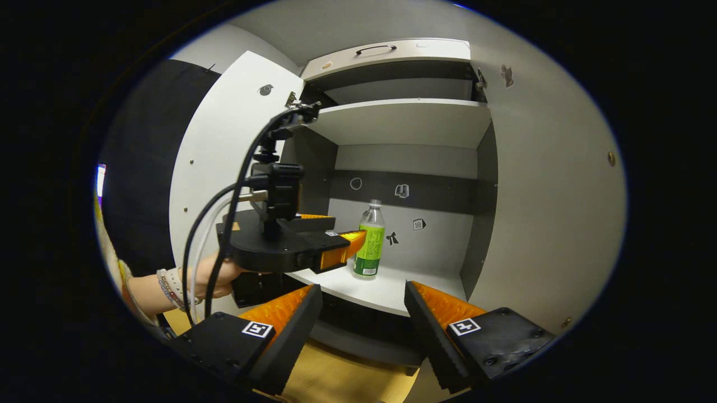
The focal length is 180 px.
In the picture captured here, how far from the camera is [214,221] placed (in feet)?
0.88

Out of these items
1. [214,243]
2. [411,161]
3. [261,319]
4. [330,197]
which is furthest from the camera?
[330,197]

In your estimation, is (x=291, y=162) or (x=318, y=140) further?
(x=318, y=140)

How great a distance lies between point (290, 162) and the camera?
1.463 feet

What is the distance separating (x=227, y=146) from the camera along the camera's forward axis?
270 millimetres

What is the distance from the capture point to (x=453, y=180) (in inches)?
18.31

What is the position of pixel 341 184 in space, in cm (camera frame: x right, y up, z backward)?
(-6.3, 8.4, -61.8)

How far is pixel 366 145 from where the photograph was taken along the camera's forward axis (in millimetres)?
588

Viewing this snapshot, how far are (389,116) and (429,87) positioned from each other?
0.689 feet

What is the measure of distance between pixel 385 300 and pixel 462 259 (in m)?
0.29

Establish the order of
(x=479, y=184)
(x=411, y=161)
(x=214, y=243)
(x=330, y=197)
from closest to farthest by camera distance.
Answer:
(x=214, y=243), (x=479, y=184), (x=411, y=161), (x=330, y=197)

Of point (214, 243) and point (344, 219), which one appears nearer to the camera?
point (214, 243)

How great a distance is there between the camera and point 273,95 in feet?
1.09

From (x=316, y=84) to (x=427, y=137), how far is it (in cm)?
39.5

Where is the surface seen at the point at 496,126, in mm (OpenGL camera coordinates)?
(223, 148, -203)

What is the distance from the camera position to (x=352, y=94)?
50.4 cm

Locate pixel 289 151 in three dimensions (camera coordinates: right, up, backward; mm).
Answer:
(-191, 166, -436)

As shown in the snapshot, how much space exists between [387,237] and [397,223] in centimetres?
5.7

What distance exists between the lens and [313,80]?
0.41 metres

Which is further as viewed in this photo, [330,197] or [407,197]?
[330,197]

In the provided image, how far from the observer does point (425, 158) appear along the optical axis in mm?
503

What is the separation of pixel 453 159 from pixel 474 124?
6.71 inches

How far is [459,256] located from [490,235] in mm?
232
